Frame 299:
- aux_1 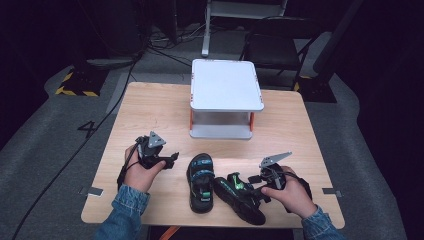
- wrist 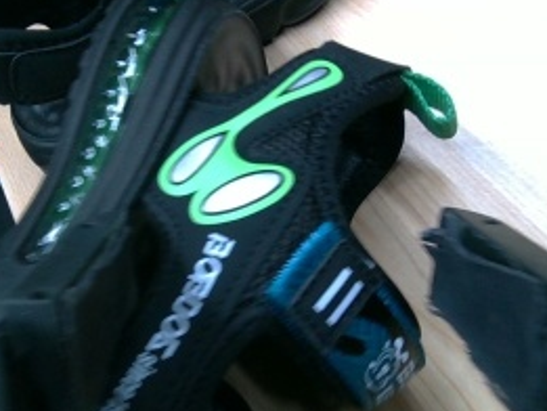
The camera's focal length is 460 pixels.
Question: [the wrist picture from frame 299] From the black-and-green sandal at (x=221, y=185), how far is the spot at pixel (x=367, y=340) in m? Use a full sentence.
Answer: Between the black-and-green sandal at (x=221, y=185) and the spot at pixel (x=367, y=340), the distance is 0.048 m.

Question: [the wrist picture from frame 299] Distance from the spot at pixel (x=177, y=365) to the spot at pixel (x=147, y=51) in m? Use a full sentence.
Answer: The real-world distance between the spot at pixel (x=147, y=51) and the spot at pixel (x=177, y=365) is approximately 0.084 m.

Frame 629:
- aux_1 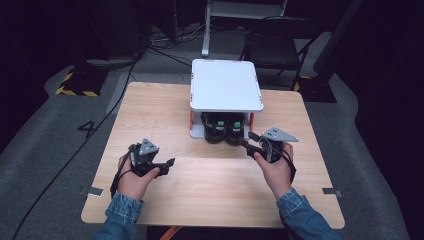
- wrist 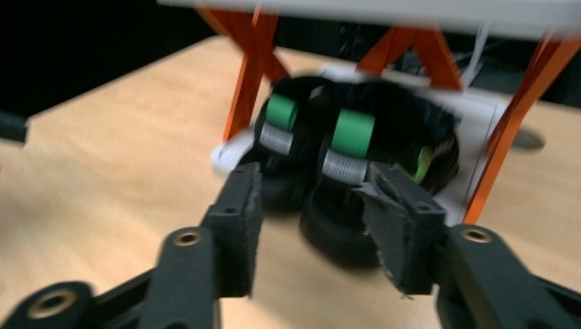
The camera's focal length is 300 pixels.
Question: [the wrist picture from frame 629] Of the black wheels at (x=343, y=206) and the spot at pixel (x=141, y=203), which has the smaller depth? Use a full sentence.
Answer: Between the black wheels at (x=343, y=206) and the spot at pixel (x=141, y=203), the one closer to the camera is the black wheels at (x=343, y=206).

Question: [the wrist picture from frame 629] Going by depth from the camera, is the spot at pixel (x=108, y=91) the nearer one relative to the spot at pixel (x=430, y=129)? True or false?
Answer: false

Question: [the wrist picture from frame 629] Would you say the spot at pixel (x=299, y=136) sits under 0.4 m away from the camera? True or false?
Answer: true

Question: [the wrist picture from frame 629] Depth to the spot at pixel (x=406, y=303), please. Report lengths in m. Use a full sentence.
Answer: The spot at pixel (x=406, y=303) appears at a camera distance of 0.200 m.

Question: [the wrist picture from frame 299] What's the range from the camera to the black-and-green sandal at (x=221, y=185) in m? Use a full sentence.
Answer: The depth at the black-and-green sandal at (x=221, y=185) is 0.107 m.

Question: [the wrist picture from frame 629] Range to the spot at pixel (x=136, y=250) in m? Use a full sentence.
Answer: The depth at the spot at pixel (x=136, y=250) is 0.247 m.

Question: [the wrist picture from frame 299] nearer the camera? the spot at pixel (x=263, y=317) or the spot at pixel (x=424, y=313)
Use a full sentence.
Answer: Measured from the camera, the closer of the spot at pixel (x=263, y=317) and the spot at pixel (x=424, y=313) is the spot at pixel (x=263, y=317).

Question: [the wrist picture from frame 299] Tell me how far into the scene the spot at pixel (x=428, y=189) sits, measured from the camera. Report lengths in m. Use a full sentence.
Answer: The z-distance from the camera to the spot at pixel (x=428, y=189) is 0.151 m.

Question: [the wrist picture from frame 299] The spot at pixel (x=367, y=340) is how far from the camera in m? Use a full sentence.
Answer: From where the picture was taken, the spot at pixel (x=367, y=340) is about 0.102 m away.

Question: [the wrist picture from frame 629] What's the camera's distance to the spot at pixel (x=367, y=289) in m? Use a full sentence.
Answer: The spot at pixel (x=367, y=289) is at a depth of 0.209 m.

